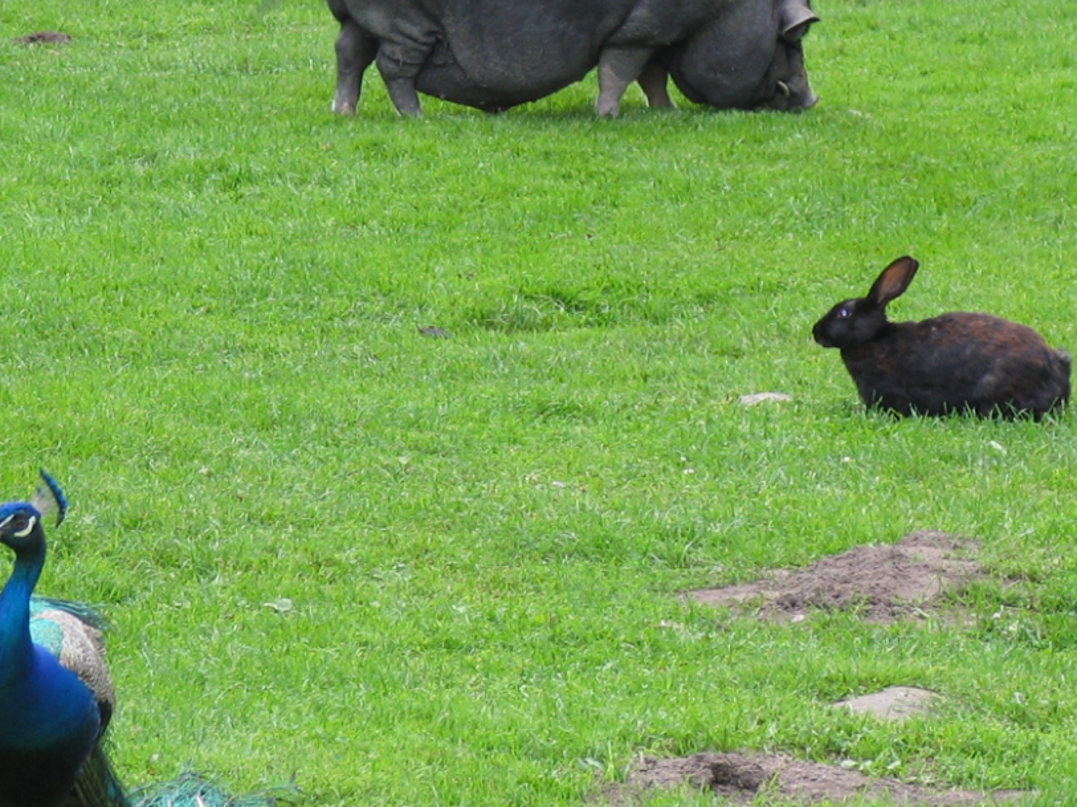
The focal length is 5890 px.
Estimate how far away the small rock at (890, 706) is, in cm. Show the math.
Edges: (838, 701), (942, 700)
Real span ≈ 24.7 cm
Span in the image = sqrt((942 - 838)^2 + (701 - 700)^2) = 104 px
Depth = focal length * real span / span in the image = 5890 * 24.7 / 104 = 1398.9 cm
